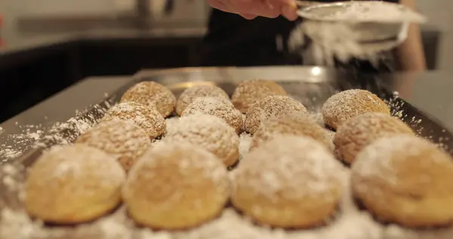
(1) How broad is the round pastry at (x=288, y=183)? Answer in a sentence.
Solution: My estimate is 7.0 centimeters.
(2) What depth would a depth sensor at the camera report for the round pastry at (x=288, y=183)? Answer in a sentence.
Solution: It's 43.5 centimeters away.
